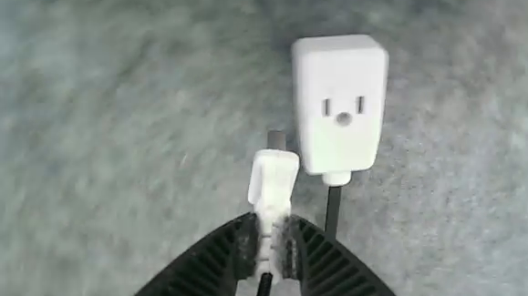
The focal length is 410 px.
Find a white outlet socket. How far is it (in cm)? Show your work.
Position in the image: (339, 106)
Opposite edges: (339, 36), (343, 173)
Size in the image = sqrt((343 - 339)^2 + (173 - 36)^2) = 137 px
Real size ≈ 5.2 cm
Depth = focal length * real size / size in the image = 410 * 5.2 / 137 = 15.6 cm
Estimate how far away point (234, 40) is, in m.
0.153
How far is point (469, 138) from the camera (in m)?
0.196
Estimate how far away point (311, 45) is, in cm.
14.8
